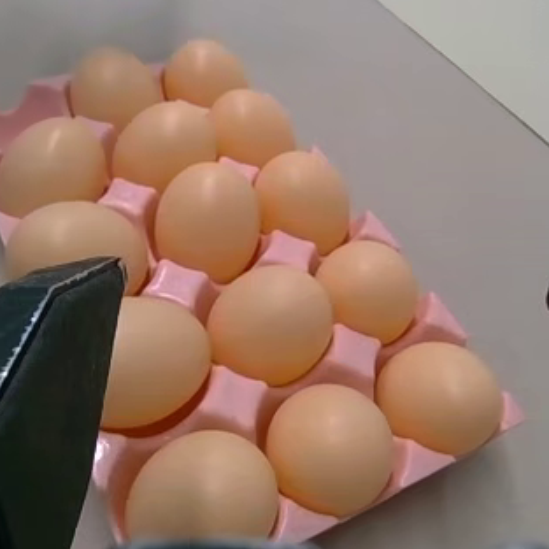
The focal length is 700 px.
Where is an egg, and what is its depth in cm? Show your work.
Pixel: (437, 395)
Opposite edges: (410, 348), (471, 448)
Span in the image = sqrt((471 - 410)**2 + (448 - 348)**2) = 117 px
Actual span ~ 3.8 cm
Depth = focal length * actual span / span in the image = 700 * 3.8 / 117 = 22.7 cm
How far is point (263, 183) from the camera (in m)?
0.280
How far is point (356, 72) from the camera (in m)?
0.433
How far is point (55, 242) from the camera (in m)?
0.226
